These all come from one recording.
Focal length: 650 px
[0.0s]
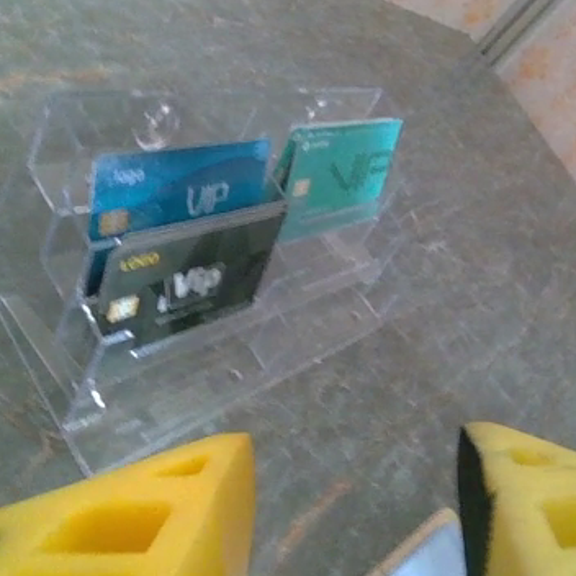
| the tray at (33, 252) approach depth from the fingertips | 17.5 cm |
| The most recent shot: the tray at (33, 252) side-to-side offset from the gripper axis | left by 14.3 cm |
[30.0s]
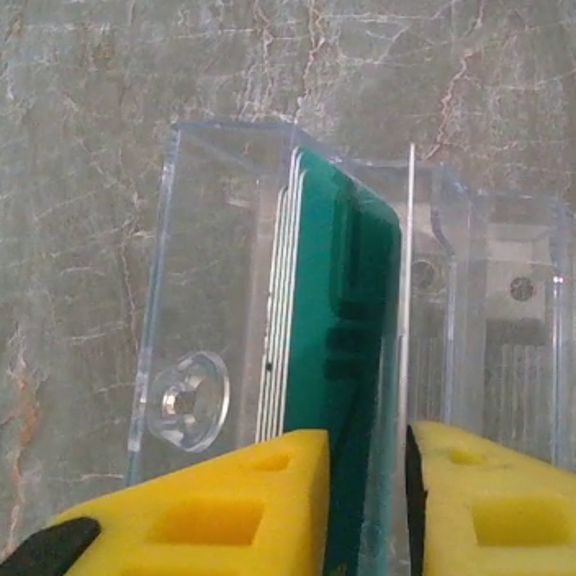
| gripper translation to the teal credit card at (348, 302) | left by 0.2 cm, up by 0.6 cm and forward by 3.2 cm |
